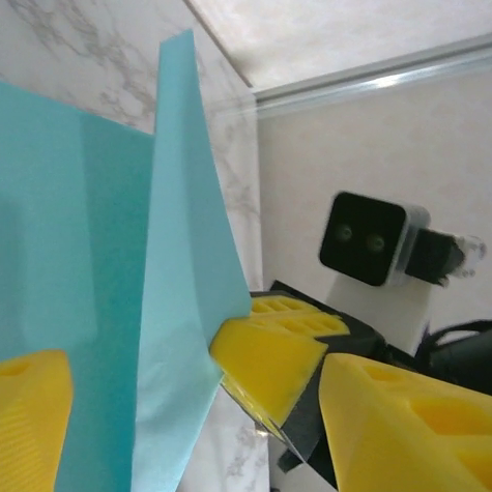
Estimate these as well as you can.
Q1. how much further forward from fingertips to the teal paper sheet at (38,254)
Reply in plain English.
A1. The along-axis distance from the fingertips to the teal paper sheet at (38,254) works out to 0.167 metres.

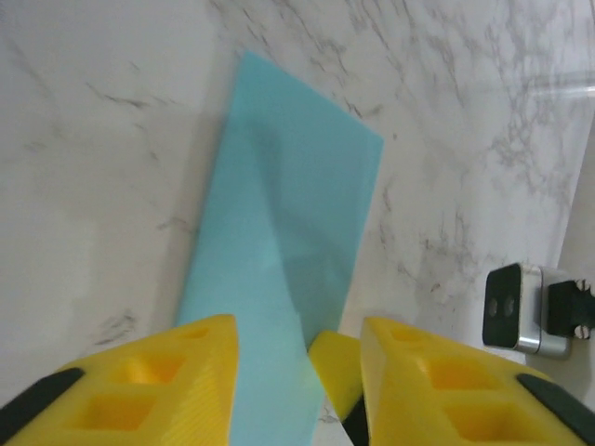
Q2. how much further forward from fingertips to the teal paper sheet at (288,203)
Reply in plain English.
A2. The along-axis distance from the fingertips to the teal paper sheet at (288,203) works out to 0.073 metres.

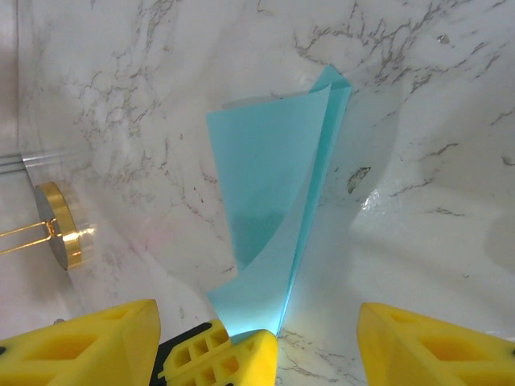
Q3. how much further forward from fingertips to the paper at (272,146)
Reply in plain English.
A3. The along-axis distance from the fingertips to the paper at (272,146) works out to 0.073 metres.

